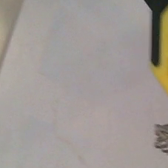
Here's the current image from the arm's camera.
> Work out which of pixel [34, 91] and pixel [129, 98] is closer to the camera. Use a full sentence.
Out of pixel [34, 91] and pixel [129, 98], closest to the camera is pixel [129, 98].
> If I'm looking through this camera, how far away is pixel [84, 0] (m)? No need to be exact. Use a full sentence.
From the look of it, pixel [84, 0] is 0.62 m from the camera.
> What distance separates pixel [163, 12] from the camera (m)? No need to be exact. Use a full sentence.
The camera sees pixel [163, 12] at a depth of 0.14 m.
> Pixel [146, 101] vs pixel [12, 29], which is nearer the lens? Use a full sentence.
Of pixel [146, 101] and pixel [12, 29], the one in front from the camera's view is pixel [146, 101].
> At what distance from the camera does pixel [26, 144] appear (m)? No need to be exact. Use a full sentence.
The photo places pixel [26, 144] at a depth of 0.53 m.
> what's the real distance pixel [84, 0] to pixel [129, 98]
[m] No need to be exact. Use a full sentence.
The vector from pixel [84, 0] to pixel [129, 98] has a length of 0.28 m.
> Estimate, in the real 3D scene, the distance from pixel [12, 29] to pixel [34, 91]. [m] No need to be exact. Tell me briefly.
Straight-line distance, pixel [12, 29] to pixel [34, 91]: 0.28 m.
